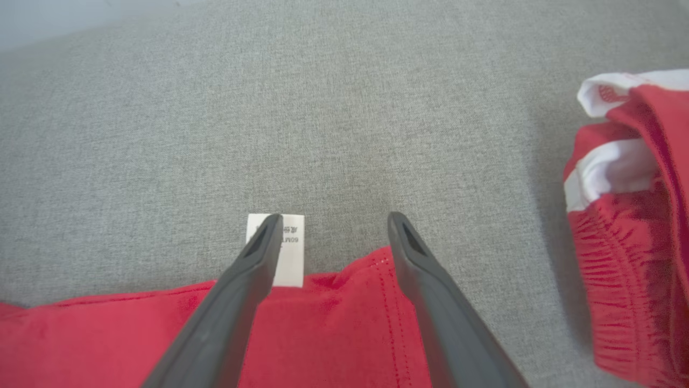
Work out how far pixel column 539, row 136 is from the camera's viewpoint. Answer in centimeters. 14.6 centimeters
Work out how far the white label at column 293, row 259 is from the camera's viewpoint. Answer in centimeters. 13.2 centimeters
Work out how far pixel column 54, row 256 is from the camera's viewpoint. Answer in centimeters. 14.2 centimeters
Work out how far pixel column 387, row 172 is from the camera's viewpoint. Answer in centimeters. 14.3 centimeters
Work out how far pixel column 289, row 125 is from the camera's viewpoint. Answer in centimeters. 15.6 centimeters
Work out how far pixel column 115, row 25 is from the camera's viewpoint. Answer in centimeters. 20.7 centimeters
